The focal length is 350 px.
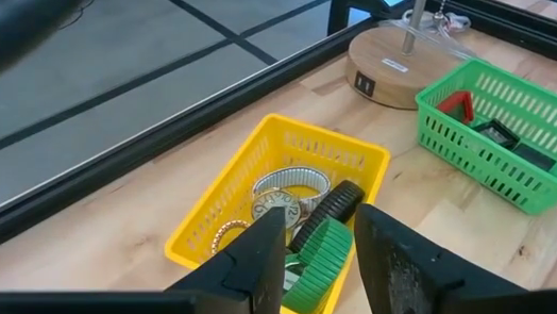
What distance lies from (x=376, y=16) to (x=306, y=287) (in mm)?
433

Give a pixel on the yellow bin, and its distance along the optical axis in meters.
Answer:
[229,211], 0.280 meters

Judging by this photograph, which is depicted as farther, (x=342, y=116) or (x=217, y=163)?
(x=342, y=116)

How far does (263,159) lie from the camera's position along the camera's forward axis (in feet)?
1.02

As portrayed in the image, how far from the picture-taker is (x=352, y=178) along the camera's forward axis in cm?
30.1

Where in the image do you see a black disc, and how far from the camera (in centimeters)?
[337,202], 26.1 centimeters

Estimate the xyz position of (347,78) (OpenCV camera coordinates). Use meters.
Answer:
(0.087, -0.099, 0.432)

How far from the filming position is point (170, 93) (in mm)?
1822

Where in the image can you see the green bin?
(545, 166)

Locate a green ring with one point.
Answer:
(320, 262)

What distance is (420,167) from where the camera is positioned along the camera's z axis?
33.6 cm

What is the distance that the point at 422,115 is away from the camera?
32.2 cm

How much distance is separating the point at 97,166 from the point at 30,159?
1.52 meters

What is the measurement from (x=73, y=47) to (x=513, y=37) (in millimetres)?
2367

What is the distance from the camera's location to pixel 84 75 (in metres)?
1.96

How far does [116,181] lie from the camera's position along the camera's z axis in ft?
1.11

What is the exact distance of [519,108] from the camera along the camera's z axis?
0.34m

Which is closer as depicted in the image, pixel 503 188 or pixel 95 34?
pixel 503 188

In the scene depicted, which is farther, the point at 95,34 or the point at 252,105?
the point at 95,34

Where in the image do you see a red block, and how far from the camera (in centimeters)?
(458, 102), 35.3 centimeters

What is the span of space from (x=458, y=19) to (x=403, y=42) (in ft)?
0.50

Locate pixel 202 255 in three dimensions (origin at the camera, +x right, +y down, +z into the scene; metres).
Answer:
(-0.057, 0.074, 0.259)
